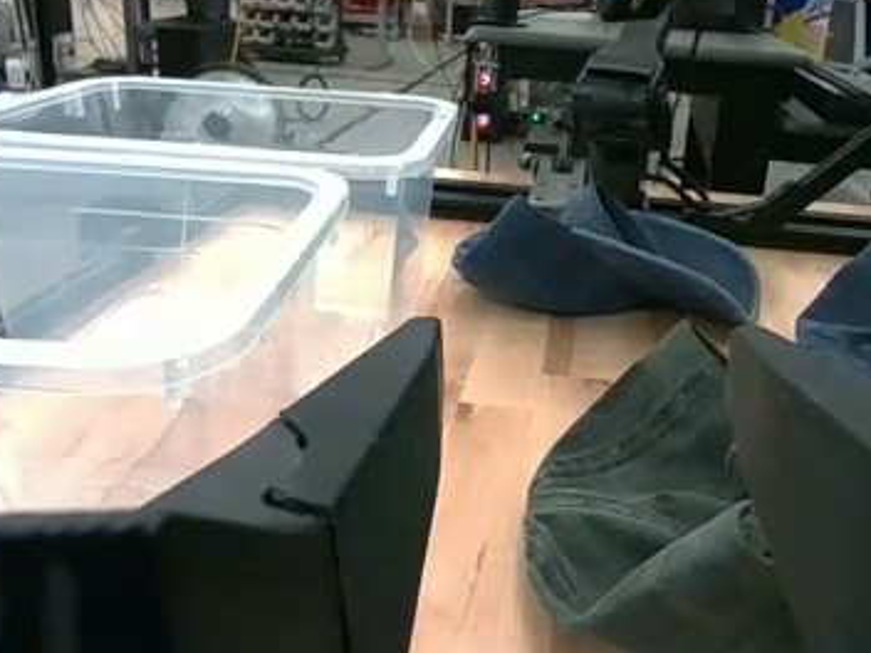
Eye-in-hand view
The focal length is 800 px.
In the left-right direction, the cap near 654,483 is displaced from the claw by 5 centimeters to the right.
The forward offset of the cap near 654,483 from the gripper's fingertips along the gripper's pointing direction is 20 centimeters.
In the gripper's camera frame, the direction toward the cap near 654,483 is down.
